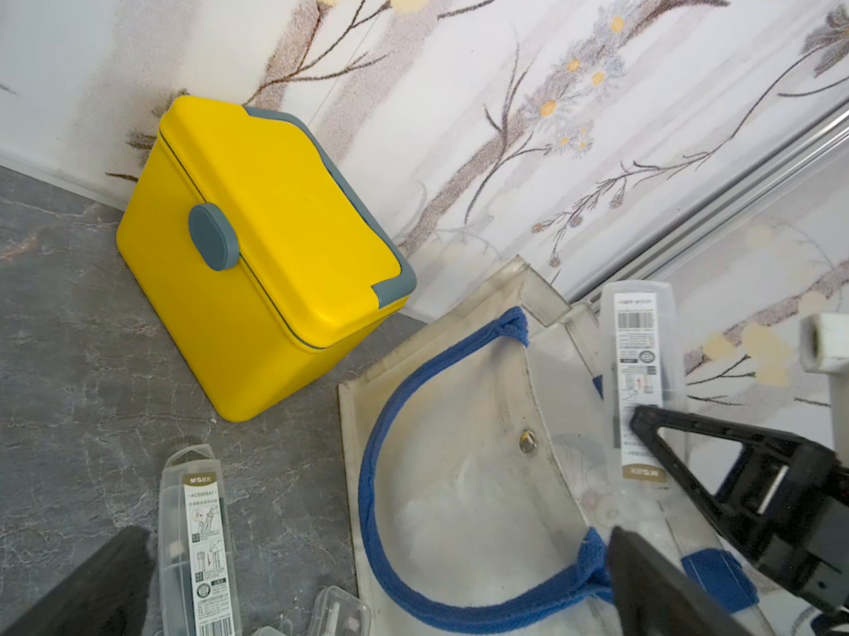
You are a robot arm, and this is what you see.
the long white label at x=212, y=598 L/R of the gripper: Left
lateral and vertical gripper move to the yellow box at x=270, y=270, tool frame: Left: 74 millimeters, down: 39 millimeters
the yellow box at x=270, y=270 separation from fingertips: 236 millimeters
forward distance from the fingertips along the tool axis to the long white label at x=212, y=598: 112 millimeters
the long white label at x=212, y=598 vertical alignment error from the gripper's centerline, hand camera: Down: 205 millimeters
